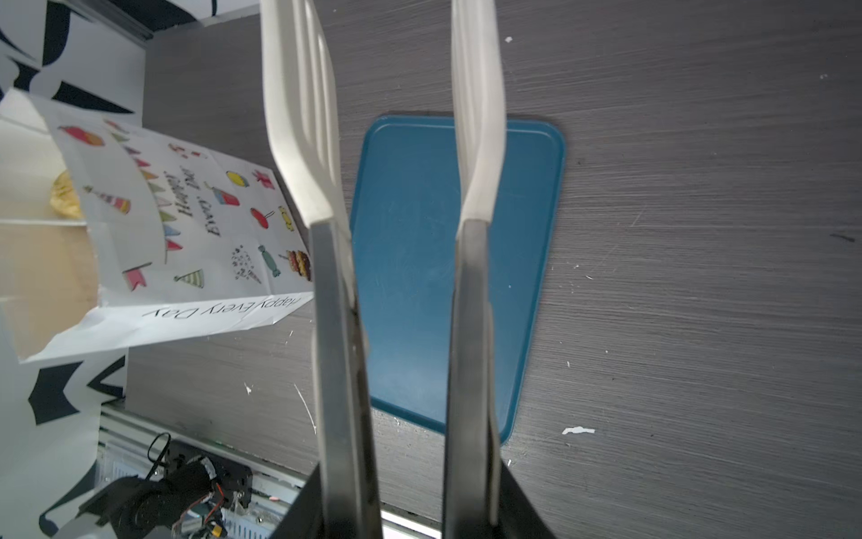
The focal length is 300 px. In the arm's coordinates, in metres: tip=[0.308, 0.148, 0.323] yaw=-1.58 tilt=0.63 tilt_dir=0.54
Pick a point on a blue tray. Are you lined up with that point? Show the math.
Blue tray: pixel (408, 186)
Where the gripper would land if lowered straight down: (496, 329)
Error right in the image ≈ -0.113 m
Error up in the image ≈ 0.182 m
Image right, in the arm's axes = (cos(yaw), sin(yaw)) = (cos(-1.58), sin(-1.58)) = (-0.009, -1.000)
Image up, in the arm's axes = (-sin(yaw), cos(yaw)) = (1.000, -0.009)
Move = error right · image right + error up · image up = -0.113 · (-0.009, -1.000) + 0.182 · (1.000, -0.009) = (0.183, 0.111) m
Target = tip + move = (0.308, 0.148) + (0.183, 0.111) = (0.491, 0.259) m
Distance to move = √(0.183² + 0.111²) = 0.214 m
Lined up (within 0.02 m)? 0.214 ≥ 0.02, so no
